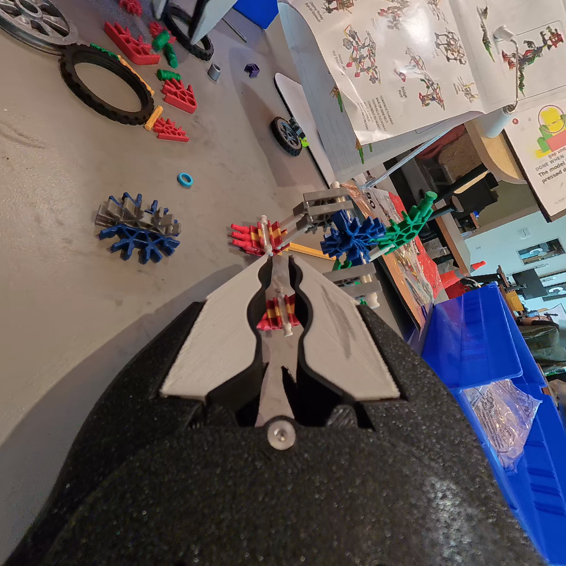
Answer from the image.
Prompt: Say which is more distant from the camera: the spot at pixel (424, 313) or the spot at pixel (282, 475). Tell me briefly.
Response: The spot at pixel (424, 313) is further away.

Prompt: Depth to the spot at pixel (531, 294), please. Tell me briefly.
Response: The spot at pixel (531, 294) sits about 413.0 centimetres away.

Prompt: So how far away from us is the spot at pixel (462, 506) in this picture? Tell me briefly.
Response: The camera is 4.2 centimetres from the spot at pixel (462, 506).

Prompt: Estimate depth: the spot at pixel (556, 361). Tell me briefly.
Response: Its depth is about 265.7 centimetres.

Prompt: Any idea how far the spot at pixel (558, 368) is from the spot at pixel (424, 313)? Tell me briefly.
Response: It's about 359.8 centimetres.

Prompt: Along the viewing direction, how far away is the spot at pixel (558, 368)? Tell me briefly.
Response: It's about 253.5 centimetres away.

